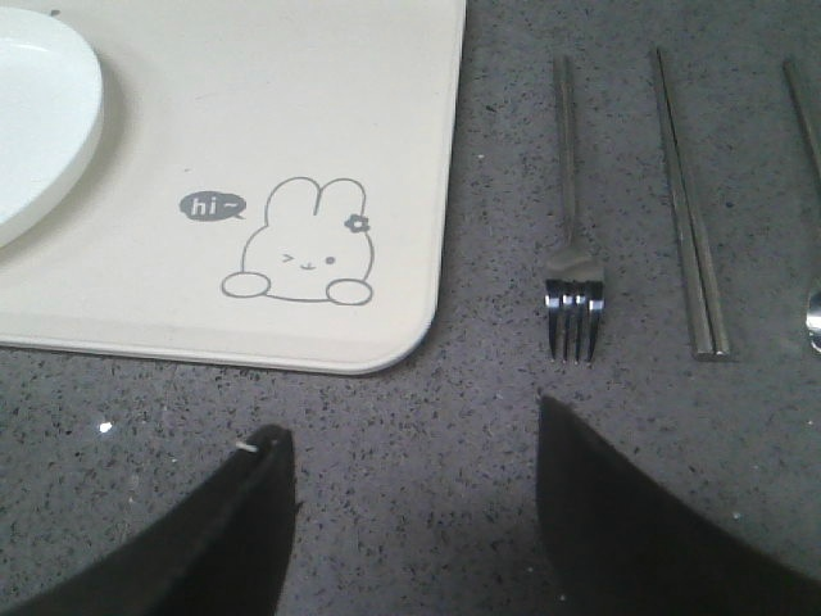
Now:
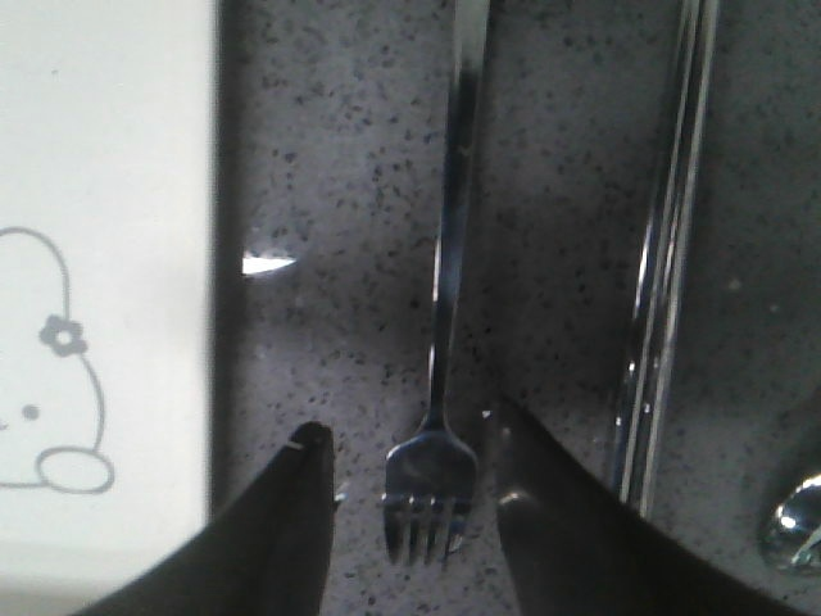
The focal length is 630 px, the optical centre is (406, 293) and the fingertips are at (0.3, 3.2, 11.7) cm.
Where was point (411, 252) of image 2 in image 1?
[545, 191]
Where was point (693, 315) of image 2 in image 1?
[710, 216]
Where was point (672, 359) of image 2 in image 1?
[706, 230]
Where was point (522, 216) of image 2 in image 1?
[602, 176]
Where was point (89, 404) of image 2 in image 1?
[365, 256]
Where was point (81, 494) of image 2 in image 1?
[350, 306]
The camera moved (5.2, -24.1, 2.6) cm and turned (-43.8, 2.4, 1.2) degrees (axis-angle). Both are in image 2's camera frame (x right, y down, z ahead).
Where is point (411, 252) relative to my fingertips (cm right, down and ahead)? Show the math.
In image 1: (545, 191)
Lens distortion: small
With the camera's turn undone = (545, 191) rotated by (43.8, -2.4, -1.2) degrees = (584, -542)
Disparity in y = -542 - 252 = -794 px
Pixels from centre = -542 - 293 = -835 px
Depth = (focal length * move down - pixels from centre * move ahead) / disparity = (630 * (-24.1) - (-835) * 2.6) / (-794) = (-15183 - (-2171)) / (-794) = -13012 / (-794) = 16.4 cm
Right of the camera = (x - centre x) * depth / focal length = (411 - 406) * 16.4 / 630 = 0.1 cm
Down from the camera = (y - centre y) * depth / focal length = (252 - 293) * 16.4 / 630 = -1.1 cm
From the fingertips = (right, down, depth) - fingertips = (0.1, -1.1, 16.4) - (0.3, 3.2, 11.7) = (-0.2, -4.3, 4.7) cm
Between the fingers? no
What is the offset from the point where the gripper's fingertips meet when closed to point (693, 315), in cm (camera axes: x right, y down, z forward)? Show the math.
In image 1: (710, 216)
Lens distortion: small
With the camera's turn undone = (710, 216) rotated by (43.8, -2.4, -1.2) degrees = (828, -478)
Disparity in y = -478 - 315 = -793 px
Pixels from centre = -478 - 293 = -771 px
Depth = (focal length * move down - pixels from centre * move ahead) / disparity = (630 * (-24.1) - (-771) * 2.6) / (-793) = (-15183 - (-2004.6)) / (-793) = -13178.4 / (-793) = 16.6 cm
Right of the camera = (x - centre x) * depth / focal length = (693 - 406) * 16.6 / 630 = 7.6 cm
Down from the camera = (y - centre y) * depth / focal length = (315 - 293) * 16.6 / 630 = 0.6 cm
From the fingertips = (right, down, depth) - fingertips = (7.6, 0.6, 16.6) - (0.3, 3.2, 11.7) = (7.3, -2.6, 4.9) cm
Between the fingers? no
